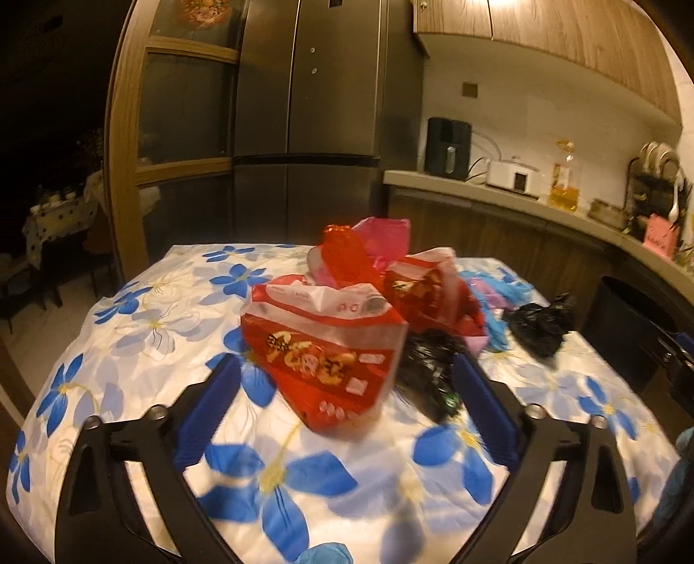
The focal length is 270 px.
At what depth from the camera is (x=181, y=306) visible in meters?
0.286

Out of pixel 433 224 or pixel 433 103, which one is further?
pixel 433 103

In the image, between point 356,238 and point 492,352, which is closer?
point 356,238

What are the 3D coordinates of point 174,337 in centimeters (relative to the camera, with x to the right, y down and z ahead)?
(-17.8, 5.5, 23.4)

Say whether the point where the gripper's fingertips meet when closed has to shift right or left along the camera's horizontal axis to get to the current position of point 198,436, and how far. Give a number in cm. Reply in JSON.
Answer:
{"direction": "left", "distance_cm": 4.7}

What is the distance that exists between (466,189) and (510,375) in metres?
0.771

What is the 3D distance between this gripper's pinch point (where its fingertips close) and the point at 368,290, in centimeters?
8.5

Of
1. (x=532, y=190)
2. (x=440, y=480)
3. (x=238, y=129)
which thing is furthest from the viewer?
(x=238, y=129)

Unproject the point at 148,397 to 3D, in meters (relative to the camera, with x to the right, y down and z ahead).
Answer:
(-0.160, 0.092, 0.160)

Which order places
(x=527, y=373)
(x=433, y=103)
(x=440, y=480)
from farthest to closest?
(x=433, y=103) > (x=527, y=373) > (x=440, y=480)

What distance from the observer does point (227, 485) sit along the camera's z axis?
11.5 centimetres

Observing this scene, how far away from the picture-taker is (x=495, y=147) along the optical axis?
111.2 cm

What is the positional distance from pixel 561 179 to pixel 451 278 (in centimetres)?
121.6

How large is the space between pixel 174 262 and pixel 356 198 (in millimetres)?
648

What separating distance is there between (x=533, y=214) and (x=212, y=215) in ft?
4.556

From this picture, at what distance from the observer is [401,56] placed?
0.793 metres

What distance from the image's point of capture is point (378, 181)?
2.971ft

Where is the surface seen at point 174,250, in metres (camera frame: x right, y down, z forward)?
(-0.375, -0.072, 0.499)

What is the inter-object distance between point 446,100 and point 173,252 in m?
1.462

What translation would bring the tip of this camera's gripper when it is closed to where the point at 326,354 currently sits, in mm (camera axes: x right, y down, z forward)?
(-13, 15, 54)

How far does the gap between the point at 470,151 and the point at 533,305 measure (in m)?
1.125

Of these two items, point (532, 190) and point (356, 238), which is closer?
point (356, 238)

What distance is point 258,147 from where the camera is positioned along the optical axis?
99.7 cm

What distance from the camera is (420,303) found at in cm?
20.1

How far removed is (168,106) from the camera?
76.3 centimetres

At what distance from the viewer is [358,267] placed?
0.230 metres

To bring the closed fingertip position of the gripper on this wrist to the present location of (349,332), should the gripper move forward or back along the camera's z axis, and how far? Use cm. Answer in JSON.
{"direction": "forward", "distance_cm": 6.1}
